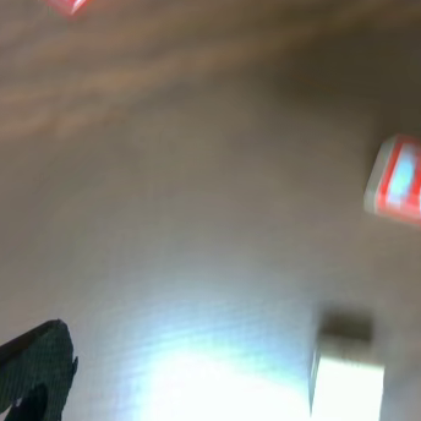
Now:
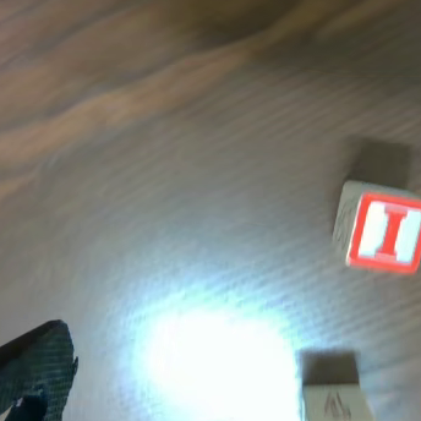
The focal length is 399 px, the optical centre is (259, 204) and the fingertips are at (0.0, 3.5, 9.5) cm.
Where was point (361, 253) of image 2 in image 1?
[389, 202]
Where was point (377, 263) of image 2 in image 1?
[402, 215]
